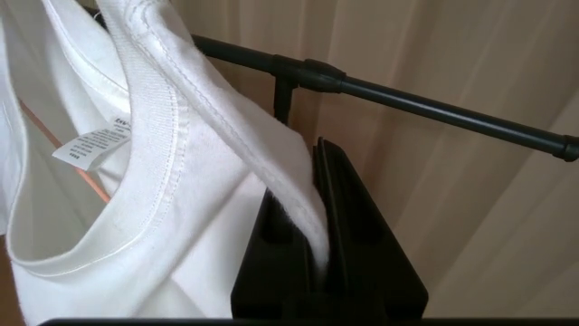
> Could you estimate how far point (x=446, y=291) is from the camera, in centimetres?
77.1 cm.
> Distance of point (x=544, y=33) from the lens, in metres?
It's 0.412 m away.
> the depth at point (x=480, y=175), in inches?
Somewhere near 21.9 in.
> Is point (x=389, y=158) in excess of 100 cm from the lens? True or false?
False.
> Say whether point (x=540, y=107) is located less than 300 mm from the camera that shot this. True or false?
False.
